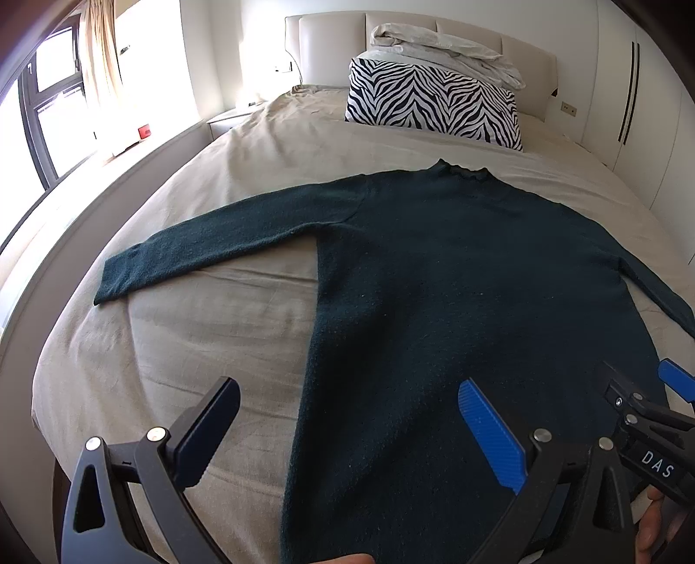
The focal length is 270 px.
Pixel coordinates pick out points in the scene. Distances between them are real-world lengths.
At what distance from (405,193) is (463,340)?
0.247 meters

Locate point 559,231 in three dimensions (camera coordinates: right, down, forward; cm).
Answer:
(34.7, -11.2, 32.3)

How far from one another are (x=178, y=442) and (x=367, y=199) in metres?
0.353

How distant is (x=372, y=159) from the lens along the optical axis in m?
0.461

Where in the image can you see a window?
[47, 113]

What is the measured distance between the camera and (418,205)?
347mm

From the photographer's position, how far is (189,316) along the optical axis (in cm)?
23.6

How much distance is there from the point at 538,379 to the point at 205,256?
36.9 cm

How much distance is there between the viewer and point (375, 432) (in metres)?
0.172

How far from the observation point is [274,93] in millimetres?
1544

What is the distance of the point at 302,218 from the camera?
1.050 ft

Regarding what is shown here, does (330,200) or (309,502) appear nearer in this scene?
(309,502)

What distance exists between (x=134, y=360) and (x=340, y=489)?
0.231 metres

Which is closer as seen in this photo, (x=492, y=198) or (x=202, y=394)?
(x=202, y=394)

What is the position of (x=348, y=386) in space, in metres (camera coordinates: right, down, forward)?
(0.001, 0.065, 0.195)

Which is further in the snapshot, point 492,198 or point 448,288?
point 492,198

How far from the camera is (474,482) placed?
0.140m

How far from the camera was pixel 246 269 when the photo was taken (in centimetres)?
27.3
